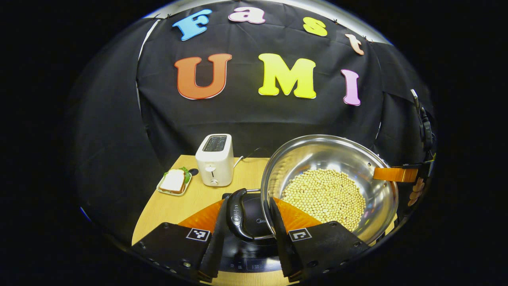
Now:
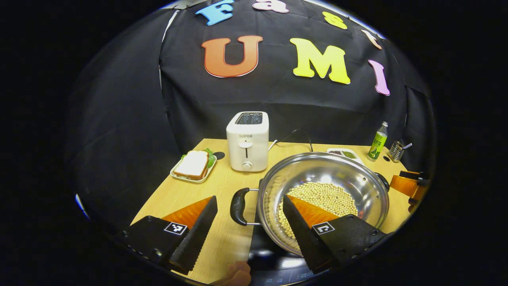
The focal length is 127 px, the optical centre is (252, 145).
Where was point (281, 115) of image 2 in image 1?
[247, 133]
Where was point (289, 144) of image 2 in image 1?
[254, 159]
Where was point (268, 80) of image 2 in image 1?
[235, 101]
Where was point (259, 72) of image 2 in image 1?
[227, 93]
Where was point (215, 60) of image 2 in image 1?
[187, 81]
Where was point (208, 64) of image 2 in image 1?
[180, 86]
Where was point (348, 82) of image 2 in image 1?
[314, 96]
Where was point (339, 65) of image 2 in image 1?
[306, 79]
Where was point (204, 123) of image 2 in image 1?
[180, 141]
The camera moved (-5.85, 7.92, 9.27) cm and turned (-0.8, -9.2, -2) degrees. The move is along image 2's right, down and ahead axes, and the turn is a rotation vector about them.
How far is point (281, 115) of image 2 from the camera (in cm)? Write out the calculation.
Same point in image 1: (247, 133)
Lens distortion: too large to triangulate
Depth ≈ 61.2 cm
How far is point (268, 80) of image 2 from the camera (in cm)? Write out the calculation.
Same point in image 1: (235, 101)
Lens distortion: too large to triangulate
Depth ≈ 53.4 cm
